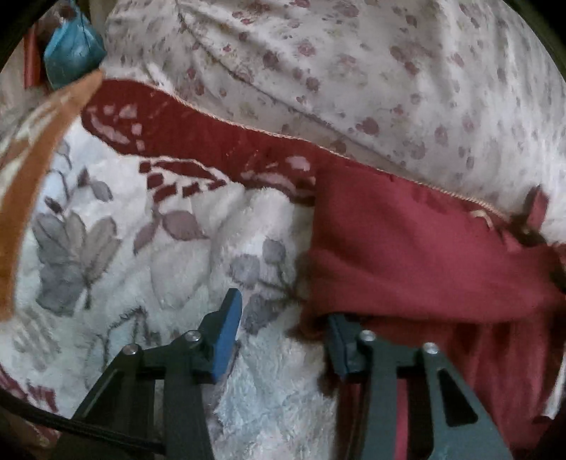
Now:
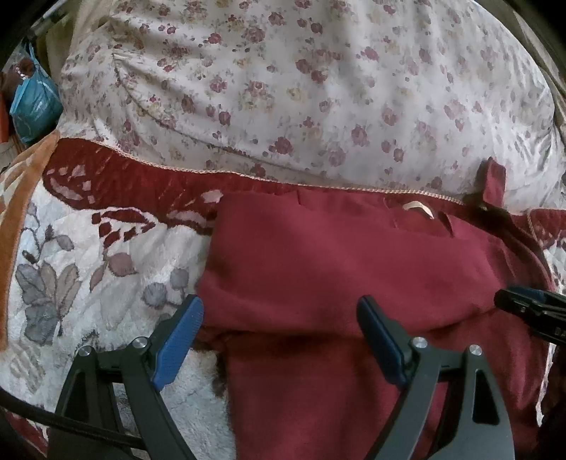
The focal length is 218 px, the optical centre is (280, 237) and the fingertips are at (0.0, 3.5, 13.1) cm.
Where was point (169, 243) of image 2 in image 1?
[259, 207]
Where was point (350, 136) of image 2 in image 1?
[434, 133]
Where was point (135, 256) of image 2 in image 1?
[203, 217]
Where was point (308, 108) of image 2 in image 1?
[400, 96]
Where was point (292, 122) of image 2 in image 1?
[382, 106]
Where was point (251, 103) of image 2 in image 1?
[343, 76]
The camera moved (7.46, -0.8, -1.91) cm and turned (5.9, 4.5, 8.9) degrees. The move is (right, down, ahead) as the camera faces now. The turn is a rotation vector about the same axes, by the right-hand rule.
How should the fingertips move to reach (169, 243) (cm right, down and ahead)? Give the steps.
Match in image 1: (259, 207)
Lens distortion: too large to triangulate
Depth by eye ≈ 19.2 cm
Right of the camera ≈ -10.8 cm
Down from the camera ≈ 0.6 cm
Offset = (right, down, depth) - fingertips = (-10.8, 0.6, 19.2) - (0.0, 3.5, 13.1) = (-10.8, -2.9, 6.1) cm
Between the fingers? no
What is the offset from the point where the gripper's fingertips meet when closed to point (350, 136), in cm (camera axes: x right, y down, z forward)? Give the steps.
Match in image 1: (434, 133)
Lens distortion: too large to triangulate
Depth by eye ≈ 27.6 cm
Right of the camera ≈ 10.1 cm
Down from the camera ≈ -14.5 cm
Offset = (right, down, depth) - fingertips = (10.1, -14.5, 27.6) - (0.0, 3.5, 13.1) = (10.1, -18.0, 14.5) cm
Between the fingers? no
